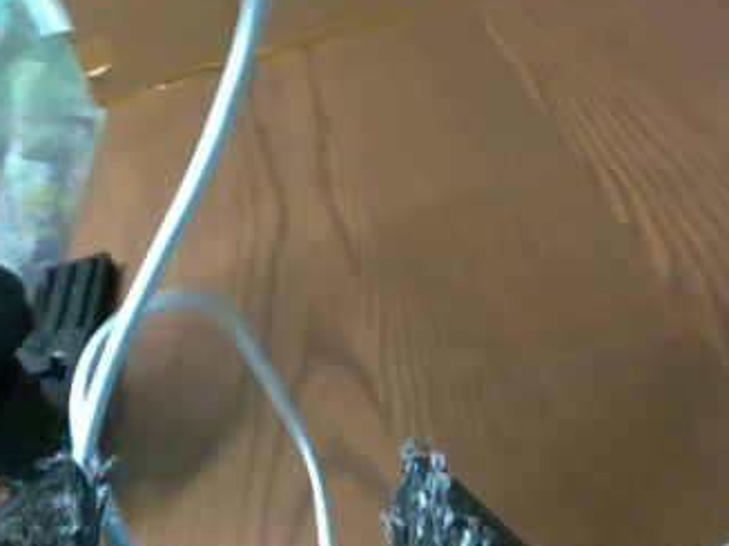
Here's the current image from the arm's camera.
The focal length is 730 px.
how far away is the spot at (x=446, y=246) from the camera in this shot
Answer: 54.8 centimetres.
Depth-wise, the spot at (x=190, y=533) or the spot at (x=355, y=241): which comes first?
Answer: The spot at (x=190, y=533).
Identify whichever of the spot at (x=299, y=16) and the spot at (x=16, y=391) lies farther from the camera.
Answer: The spot at (x=299, y=16).
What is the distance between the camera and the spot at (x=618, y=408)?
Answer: 42.2 centimetres.
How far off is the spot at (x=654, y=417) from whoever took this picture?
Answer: 41.4 centimetres.
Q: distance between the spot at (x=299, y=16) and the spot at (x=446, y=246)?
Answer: 44.4 centimetres.
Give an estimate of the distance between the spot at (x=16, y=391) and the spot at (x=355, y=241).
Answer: 27.7 centimetres.
